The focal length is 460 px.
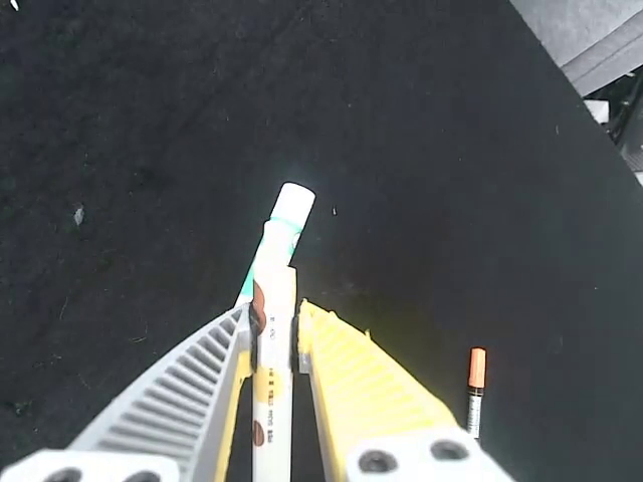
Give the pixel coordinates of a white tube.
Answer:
(282,226)

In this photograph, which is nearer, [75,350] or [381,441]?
[381,441]

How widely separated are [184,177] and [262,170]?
45 millimetres

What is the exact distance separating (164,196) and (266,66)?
0.321 feet

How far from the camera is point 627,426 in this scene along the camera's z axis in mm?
379

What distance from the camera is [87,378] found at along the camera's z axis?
0.234m

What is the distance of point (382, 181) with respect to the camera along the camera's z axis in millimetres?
299

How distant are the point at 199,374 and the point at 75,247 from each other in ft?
0.532

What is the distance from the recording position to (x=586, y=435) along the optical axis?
360 mm

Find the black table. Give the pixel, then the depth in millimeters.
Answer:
[151, 151], 247 millimeters

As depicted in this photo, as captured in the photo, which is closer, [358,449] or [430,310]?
[358,449]

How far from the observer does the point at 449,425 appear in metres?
0.083

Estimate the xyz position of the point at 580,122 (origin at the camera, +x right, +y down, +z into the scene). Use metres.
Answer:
(0.215, -0.090, 0.365)

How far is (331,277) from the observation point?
0.284 metres

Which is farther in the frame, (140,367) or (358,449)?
(140,367)

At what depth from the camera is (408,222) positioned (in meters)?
0.305

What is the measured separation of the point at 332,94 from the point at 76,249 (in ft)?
0.563

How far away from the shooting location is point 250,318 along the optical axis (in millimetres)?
135

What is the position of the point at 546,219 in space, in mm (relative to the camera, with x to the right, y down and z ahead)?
(180, -12, 350)
